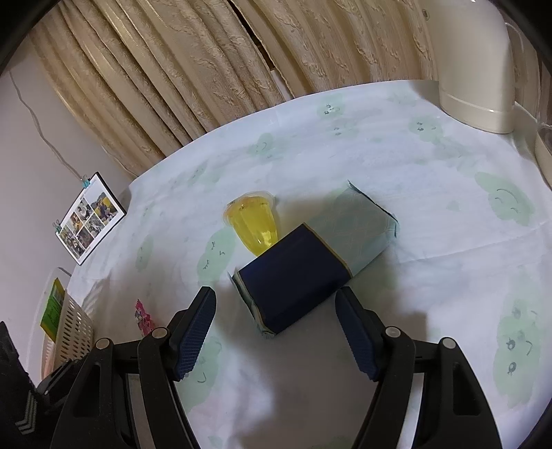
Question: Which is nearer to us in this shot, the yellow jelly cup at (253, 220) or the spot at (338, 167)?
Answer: yellow jelly cup at (253, 220)

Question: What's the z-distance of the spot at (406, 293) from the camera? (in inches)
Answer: 4.1

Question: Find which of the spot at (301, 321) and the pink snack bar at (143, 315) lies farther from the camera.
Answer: pink snack bar at (143, 315)

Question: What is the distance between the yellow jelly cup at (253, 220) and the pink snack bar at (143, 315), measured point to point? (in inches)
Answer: 5.9

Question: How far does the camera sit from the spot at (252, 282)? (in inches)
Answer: 5.5

